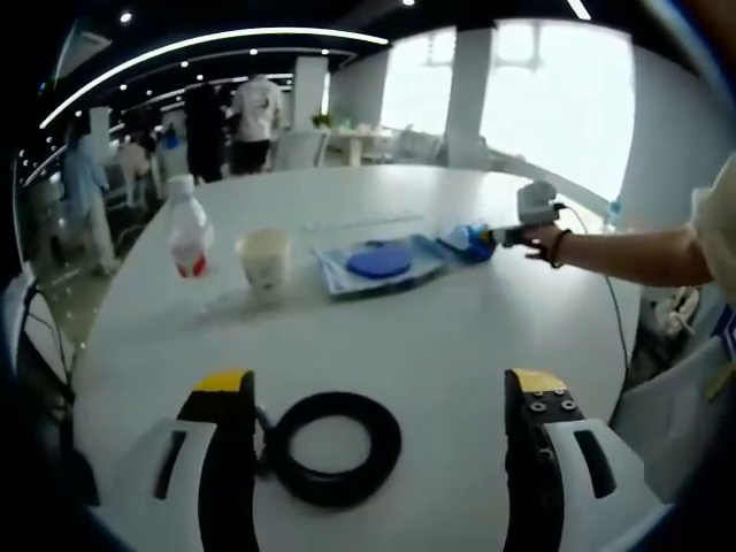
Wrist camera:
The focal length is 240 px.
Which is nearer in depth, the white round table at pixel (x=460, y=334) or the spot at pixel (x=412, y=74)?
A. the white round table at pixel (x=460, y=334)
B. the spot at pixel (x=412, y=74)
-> A.
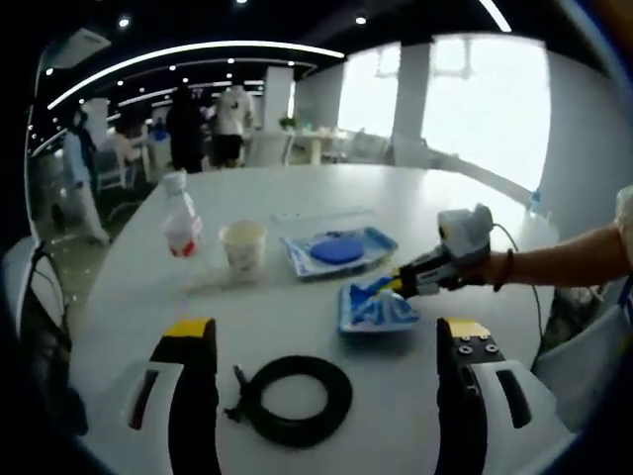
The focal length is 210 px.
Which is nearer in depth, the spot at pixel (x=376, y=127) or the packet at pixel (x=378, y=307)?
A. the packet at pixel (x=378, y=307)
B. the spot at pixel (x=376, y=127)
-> A.
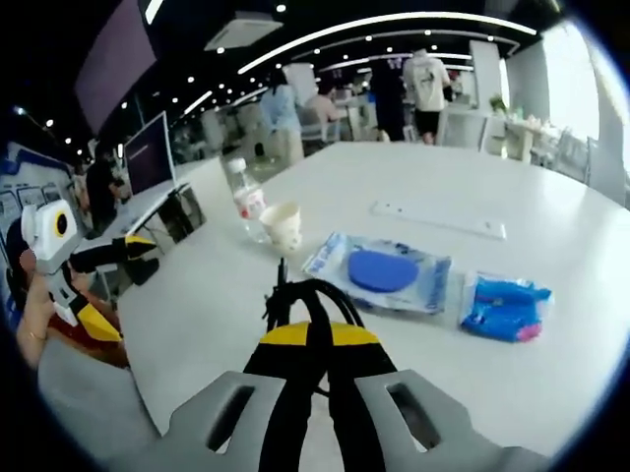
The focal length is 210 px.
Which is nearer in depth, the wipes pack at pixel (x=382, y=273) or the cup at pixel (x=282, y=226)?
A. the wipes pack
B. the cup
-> A.
